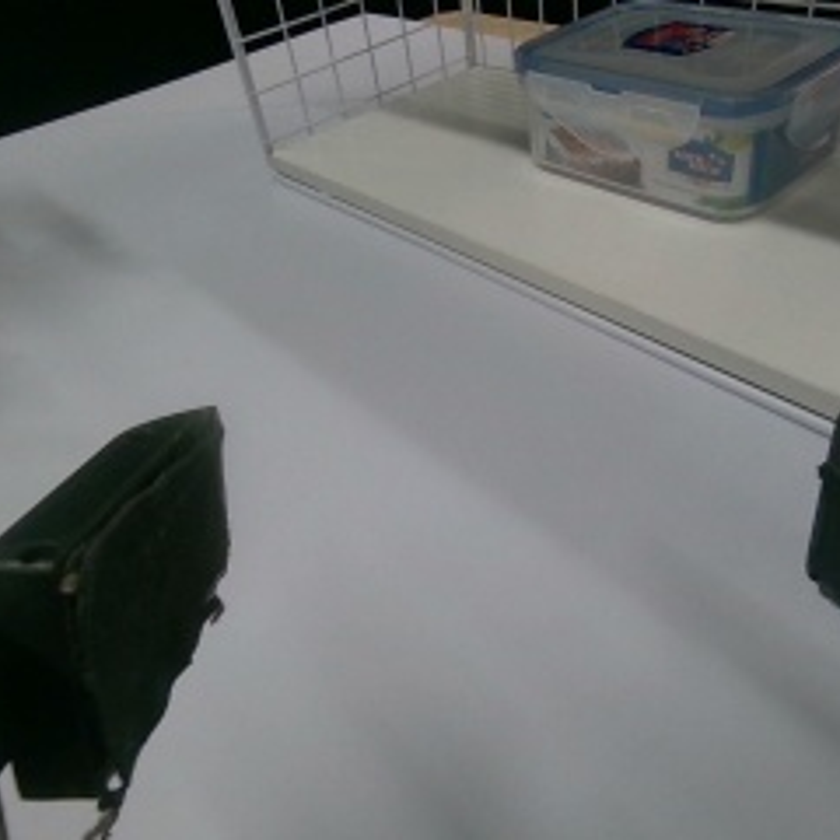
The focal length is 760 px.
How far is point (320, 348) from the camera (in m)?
0.29
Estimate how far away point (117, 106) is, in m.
0.56
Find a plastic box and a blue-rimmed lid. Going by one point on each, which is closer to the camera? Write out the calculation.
Plastic box: pixel (694, 96), depth ≈ 26.3 cm
Blue-rimmed lid: pixel (673, 50), depth ≈ 29.6 cm
Depths: 26.3 < 29.6
Answer: plastic box
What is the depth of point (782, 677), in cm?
16.9
